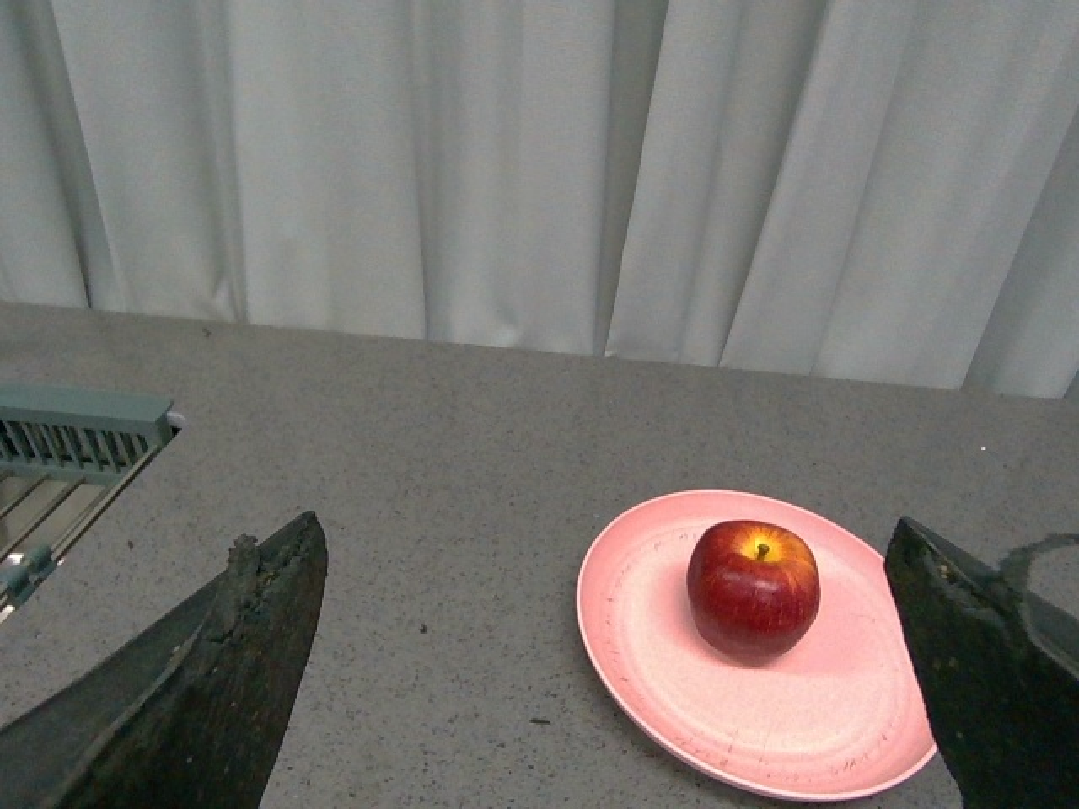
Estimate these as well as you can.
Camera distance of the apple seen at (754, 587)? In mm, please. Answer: 378 mm
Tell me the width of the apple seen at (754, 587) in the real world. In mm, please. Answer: 74 mm
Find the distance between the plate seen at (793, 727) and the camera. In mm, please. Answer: 377 mm
